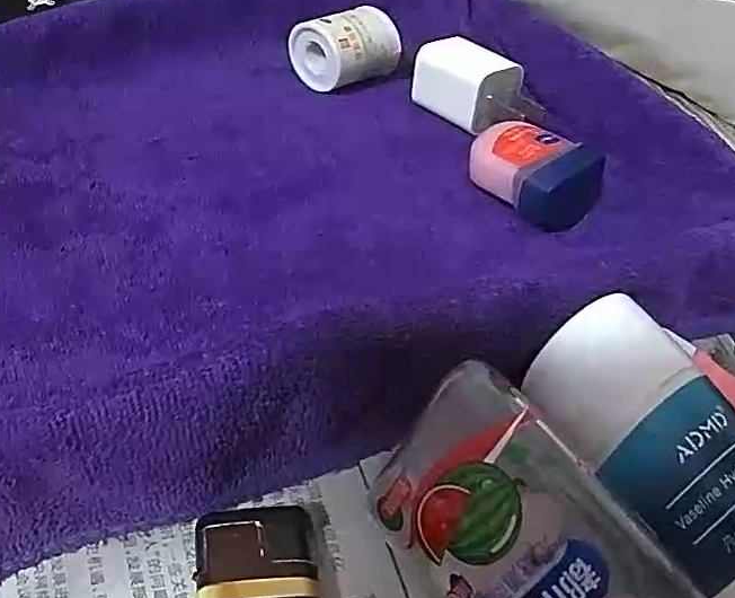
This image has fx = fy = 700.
(1) From this vantage point, how far off is the white roll at [341, 45] (centimeters)?
Solution: About 24.0 cm
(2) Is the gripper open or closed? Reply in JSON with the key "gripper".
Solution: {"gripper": "not clearly visible"}
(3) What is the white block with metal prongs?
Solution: It is a plug-in charger.
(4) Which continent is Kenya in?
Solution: Africa
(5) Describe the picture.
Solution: A few small items lie on a purple towel, with newspaper, a clear package with a watermelon picture, a white and teal bottle and a dark object with a gold band in front.
